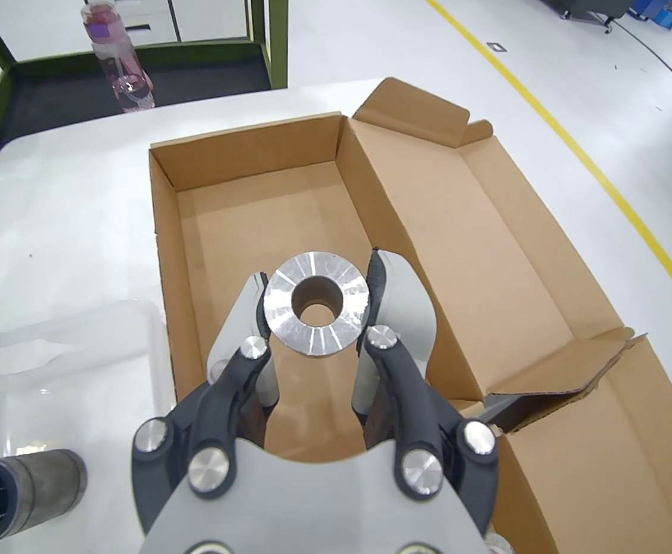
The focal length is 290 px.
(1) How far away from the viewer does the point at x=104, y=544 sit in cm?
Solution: Close to 20 cm.
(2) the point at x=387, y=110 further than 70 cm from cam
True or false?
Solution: false
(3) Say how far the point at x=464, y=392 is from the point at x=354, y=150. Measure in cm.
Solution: approx 26 cm
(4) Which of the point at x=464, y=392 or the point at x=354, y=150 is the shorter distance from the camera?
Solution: I'd say the point at x=464, y=392.
